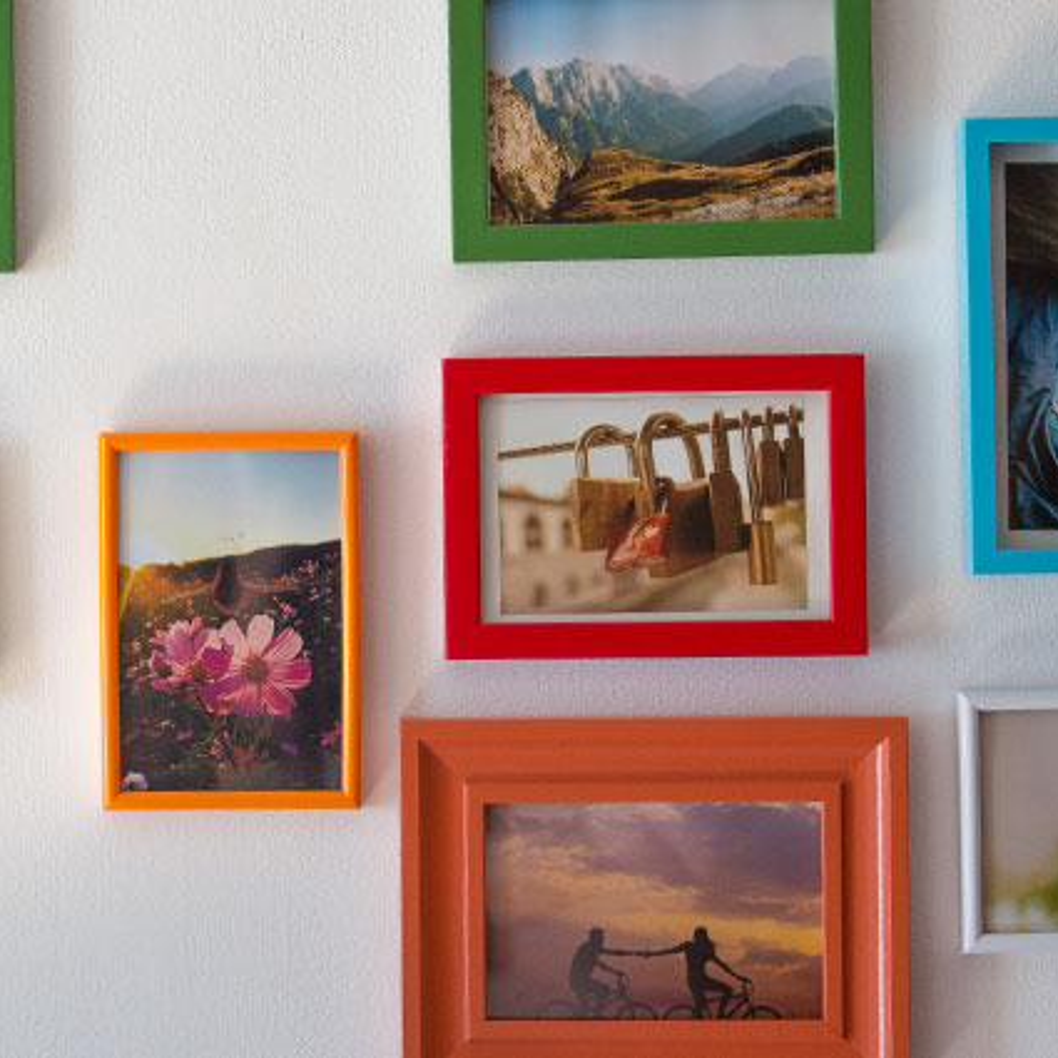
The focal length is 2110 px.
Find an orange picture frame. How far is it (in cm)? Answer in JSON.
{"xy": [118, 596], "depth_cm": 94.0}
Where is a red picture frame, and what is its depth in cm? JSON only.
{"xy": [646, 384], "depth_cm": 93.7}
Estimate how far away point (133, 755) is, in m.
0.943
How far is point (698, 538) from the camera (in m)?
0.944
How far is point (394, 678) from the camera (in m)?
0.952
